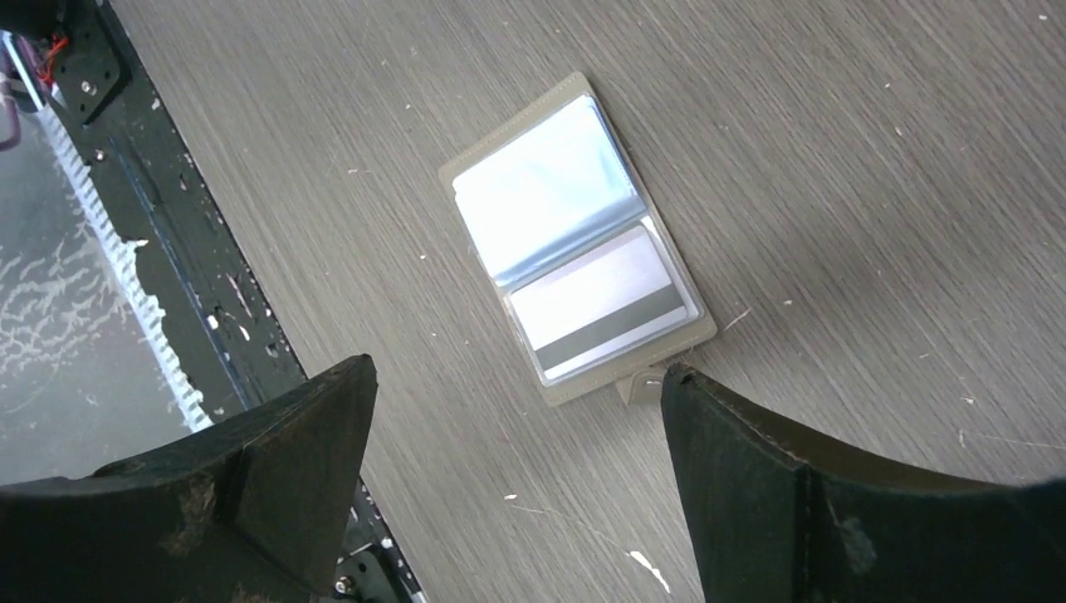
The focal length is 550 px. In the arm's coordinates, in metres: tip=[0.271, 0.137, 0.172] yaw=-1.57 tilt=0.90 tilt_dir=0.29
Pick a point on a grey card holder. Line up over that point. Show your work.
Grey card holder: at (601, 302)
Spot straight below the gripper: (614, 334)
Error right in the image ≈ -0.007 m
Error up in the image ≈ 0.018 m
Image right, in the arm's axes = (cos(yaw), sin(yaw)) = (cos(-1.57), sin(-1.57)) = (0.001, -1.000)
Image up, in the arm's axes = (-sin(yaw), cos(yaw)) = (1.000, 0.001)
Move = error right × image right + error up × image up = -0.007 × (0.001, -1.000) + 0.018 × (1.000, 0.001) = (0.018, 0.007) m
Goal = tip + move = (0.271, 0.137) + (0.018, 0.007) = (0.289, 0.144) m
Distance to move = √(0.018² + 0.007²) = 0.019 m
Lined up to begin with (within 0.02 m)? 0.019 < 0.02, so yes
